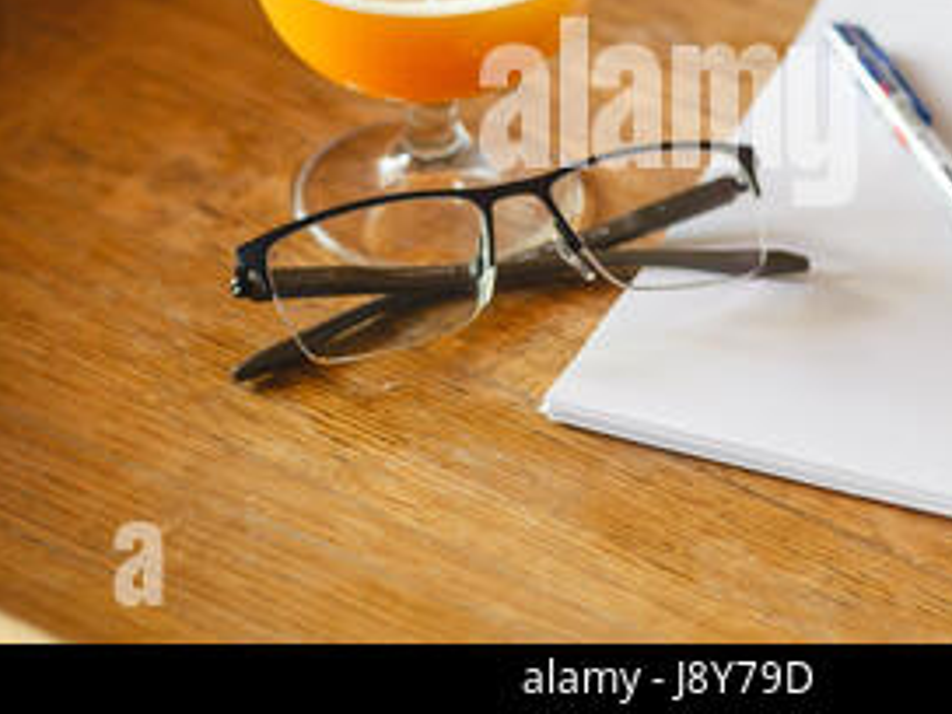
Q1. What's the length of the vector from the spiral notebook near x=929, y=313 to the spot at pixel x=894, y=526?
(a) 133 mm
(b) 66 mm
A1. b

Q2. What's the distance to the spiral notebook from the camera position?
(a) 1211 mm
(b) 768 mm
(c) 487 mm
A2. b

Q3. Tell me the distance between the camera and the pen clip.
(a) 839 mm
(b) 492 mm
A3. a

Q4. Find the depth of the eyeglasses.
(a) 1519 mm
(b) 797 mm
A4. b

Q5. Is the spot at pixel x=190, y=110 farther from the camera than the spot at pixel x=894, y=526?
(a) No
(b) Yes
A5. b

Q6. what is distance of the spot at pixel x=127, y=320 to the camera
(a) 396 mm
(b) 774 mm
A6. b

